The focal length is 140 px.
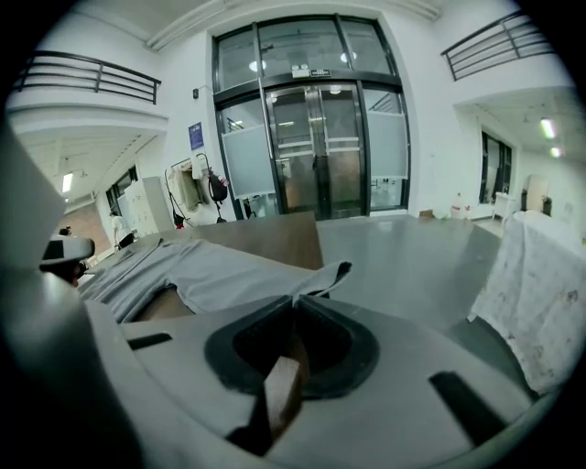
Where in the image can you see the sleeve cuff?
(335, 274)

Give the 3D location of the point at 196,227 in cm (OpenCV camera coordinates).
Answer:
(-51.6, -0.8, 63.2)

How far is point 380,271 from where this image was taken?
3.899 ft

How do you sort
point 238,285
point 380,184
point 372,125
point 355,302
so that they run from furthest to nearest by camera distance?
1. point 380,184
2. point 372,125
3. point 355,302
4. point 238,285

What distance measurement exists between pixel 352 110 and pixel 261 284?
2.80m

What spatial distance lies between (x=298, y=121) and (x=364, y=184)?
1.57m

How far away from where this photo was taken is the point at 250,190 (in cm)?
250.0

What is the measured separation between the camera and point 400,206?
7.889 ft

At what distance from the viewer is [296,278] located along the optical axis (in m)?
0.23

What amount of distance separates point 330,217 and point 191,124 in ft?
10.08

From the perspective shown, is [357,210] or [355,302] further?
[357,210]

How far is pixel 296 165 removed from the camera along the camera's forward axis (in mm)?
2250

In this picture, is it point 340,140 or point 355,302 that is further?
point 340,140

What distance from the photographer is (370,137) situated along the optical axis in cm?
195.4

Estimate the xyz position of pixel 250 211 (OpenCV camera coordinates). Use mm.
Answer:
(-914, -370, 2733)

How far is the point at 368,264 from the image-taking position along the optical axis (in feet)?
4.29

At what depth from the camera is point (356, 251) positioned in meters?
1.54

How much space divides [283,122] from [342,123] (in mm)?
990
